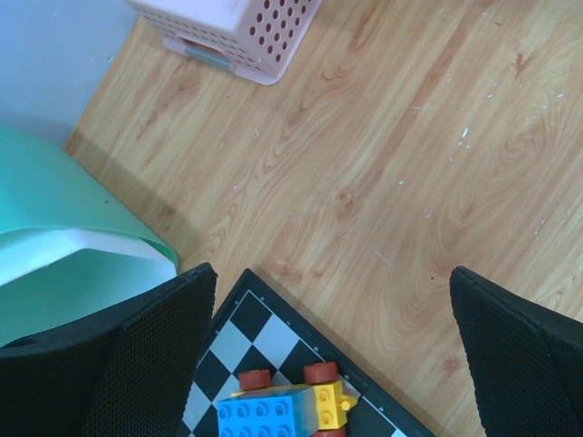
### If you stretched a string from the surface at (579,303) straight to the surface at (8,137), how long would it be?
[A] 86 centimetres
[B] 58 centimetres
B

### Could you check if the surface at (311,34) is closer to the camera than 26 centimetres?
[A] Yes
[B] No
B

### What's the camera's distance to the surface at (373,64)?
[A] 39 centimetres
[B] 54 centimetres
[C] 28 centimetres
A

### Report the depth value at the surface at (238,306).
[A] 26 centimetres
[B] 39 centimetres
B

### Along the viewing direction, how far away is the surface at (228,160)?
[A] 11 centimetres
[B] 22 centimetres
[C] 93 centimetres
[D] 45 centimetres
D

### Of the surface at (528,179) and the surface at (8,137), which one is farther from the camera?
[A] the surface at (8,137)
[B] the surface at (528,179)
A

